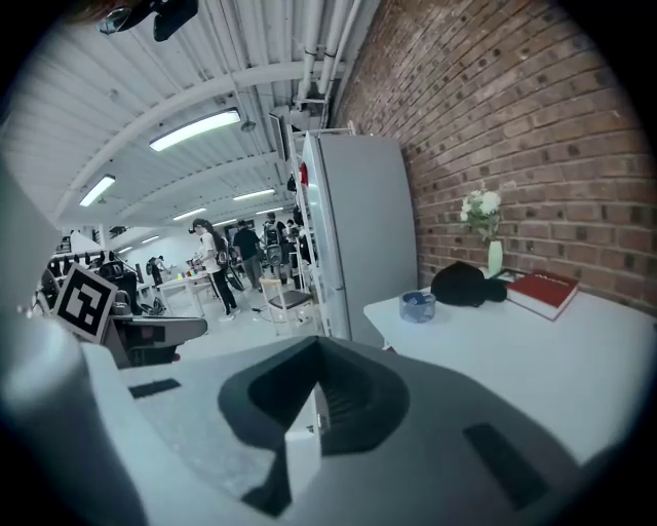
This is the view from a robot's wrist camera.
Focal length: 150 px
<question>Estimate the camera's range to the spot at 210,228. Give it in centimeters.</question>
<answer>About 187 cm</answer>
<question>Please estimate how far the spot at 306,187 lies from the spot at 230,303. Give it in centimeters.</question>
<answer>About 206 cm</answer>
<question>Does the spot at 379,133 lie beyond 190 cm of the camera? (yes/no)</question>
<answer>No</answer>
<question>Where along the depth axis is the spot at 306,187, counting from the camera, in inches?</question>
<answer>About 40 in</answer>
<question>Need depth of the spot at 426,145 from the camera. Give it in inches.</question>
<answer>About 25 in</answer>
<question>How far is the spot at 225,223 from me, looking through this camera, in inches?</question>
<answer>About 134 in</answer>
